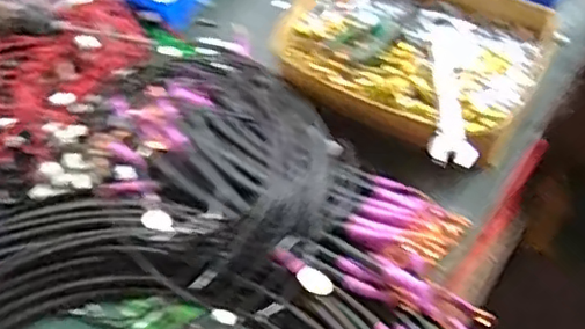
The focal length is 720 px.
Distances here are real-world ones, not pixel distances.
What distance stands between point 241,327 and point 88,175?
23.9 centimetres

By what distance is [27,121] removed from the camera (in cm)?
78.7

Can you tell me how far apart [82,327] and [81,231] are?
9.4 cm

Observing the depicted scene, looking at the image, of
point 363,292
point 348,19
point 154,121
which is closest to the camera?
point 363,292

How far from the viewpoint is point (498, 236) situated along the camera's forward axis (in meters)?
1.11

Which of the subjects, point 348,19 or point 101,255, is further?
point 348,19

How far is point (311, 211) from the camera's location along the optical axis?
2.174 ft

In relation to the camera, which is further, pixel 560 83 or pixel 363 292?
pixel 560 83

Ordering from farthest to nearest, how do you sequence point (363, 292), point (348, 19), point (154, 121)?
point (348, 19)
point (154, 121)
point (363, 292)

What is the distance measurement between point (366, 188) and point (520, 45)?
0.821 feet

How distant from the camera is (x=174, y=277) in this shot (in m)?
0.67

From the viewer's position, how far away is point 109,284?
69.0cm

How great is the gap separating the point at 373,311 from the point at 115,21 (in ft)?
1.57

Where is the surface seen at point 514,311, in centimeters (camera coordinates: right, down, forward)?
(49.1, 32.3, 158.6)

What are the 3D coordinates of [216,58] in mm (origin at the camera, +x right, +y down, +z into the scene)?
(-88, -122, 832)

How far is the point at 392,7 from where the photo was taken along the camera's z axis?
0.83 meters

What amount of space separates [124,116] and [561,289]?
114.5 cm

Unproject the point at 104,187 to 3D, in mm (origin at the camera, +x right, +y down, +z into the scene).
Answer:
(-194, 23, 752)

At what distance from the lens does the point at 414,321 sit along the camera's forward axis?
2.091 ft

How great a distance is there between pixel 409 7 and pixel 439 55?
0.09 meters

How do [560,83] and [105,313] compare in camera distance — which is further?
[560,83]

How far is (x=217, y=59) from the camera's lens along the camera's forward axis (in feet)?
2.72

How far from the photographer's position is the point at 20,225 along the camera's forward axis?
721mm
